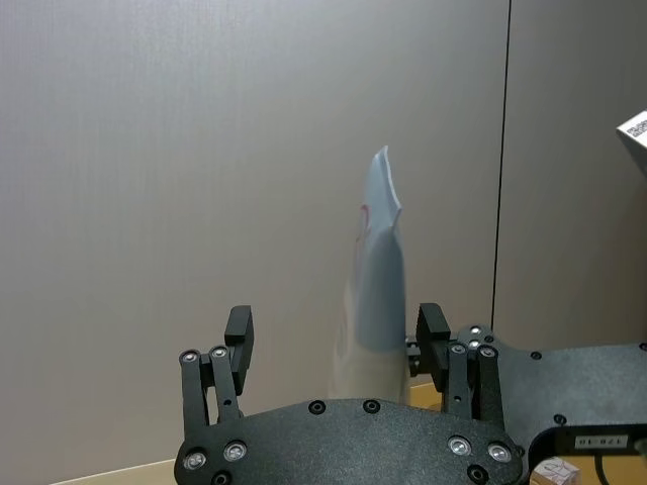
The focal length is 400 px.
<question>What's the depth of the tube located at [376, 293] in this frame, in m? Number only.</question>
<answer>0.158</answer>
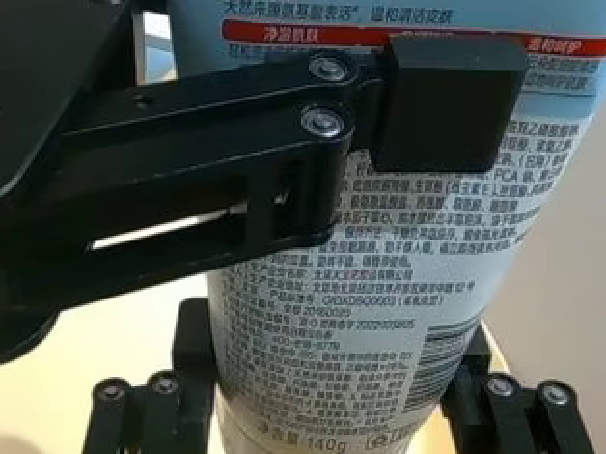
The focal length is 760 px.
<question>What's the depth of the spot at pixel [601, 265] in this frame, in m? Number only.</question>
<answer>0.377</answer>
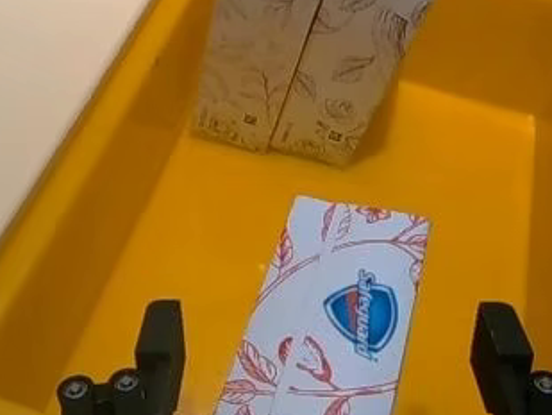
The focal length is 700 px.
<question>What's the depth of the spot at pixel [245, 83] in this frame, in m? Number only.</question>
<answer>0.274</answer>
